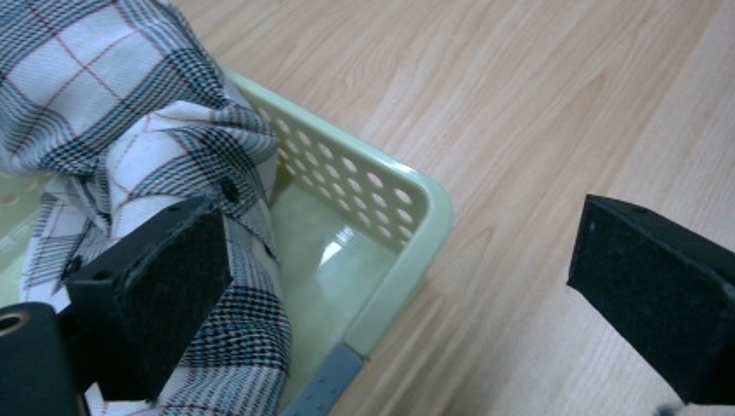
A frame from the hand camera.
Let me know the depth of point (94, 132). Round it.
18 cm.

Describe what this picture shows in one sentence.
A plaid piece of fabric with buttons lies in a light green plastic basket on a wood-grain surface, with dark gripper fingers at the left and right.

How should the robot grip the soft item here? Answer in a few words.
Pinch a raised fold firmly.

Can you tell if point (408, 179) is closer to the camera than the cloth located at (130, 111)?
Yes.

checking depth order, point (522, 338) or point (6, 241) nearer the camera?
Point (522, 338).

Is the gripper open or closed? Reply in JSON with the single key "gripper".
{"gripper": "open"}

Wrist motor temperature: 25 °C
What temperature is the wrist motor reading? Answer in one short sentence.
The wrist motor is reading 25 °C.

